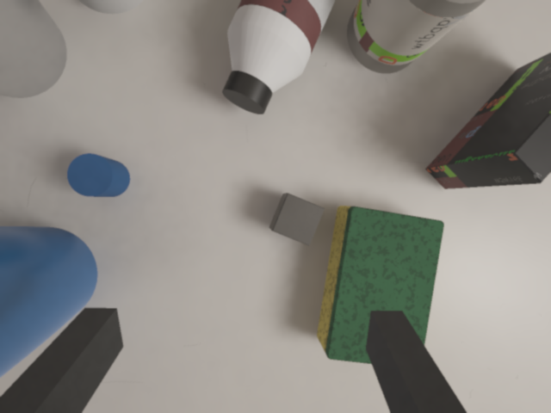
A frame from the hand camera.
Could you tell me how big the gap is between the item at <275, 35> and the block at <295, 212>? 5.4 centimeters
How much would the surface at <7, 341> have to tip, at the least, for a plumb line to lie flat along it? 2°
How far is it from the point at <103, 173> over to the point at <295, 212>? 12.4 centimeters
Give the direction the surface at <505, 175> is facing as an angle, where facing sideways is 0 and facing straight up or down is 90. 0°
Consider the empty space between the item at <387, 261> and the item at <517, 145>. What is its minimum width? 3.2 centimeters
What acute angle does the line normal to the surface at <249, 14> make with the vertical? 33°
